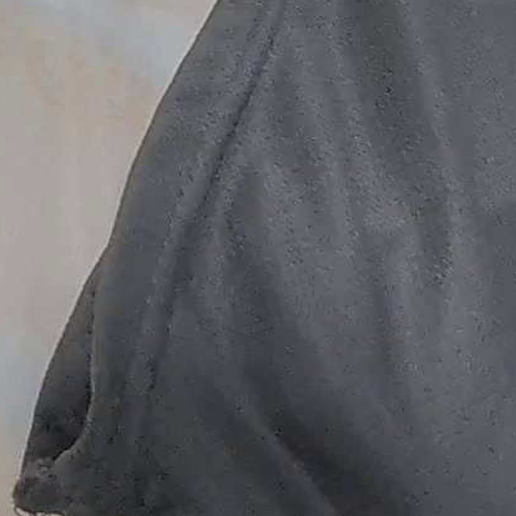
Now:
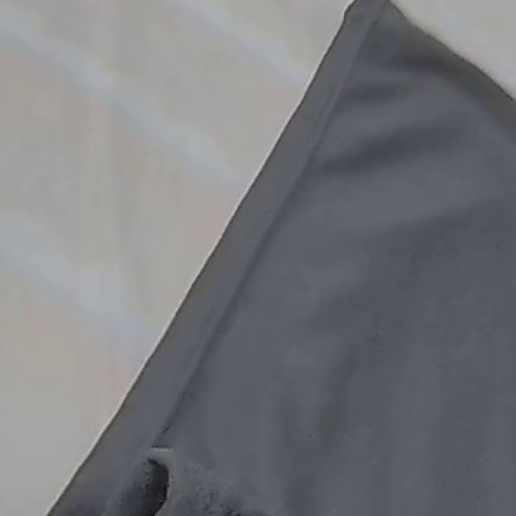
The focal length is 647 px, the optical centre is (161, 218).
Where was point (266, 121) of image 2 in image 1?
out of view
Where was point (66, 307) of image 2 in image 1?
out of view
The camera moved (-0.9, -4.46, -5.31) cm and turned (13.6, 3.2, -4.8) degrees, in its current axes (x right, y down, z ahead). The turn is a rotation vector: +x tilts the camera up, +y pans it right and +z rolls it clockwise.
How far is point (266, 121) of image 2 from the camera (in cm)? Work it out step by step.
Same point in image 1: out of view, so can't triangulate
Estimated depth ≈ 27.0 cm
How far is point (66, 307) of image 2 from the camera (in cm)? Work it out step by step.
Same point in image 1: out of view, so can't triangulate
Estimated depth ≈ 19.5 cm
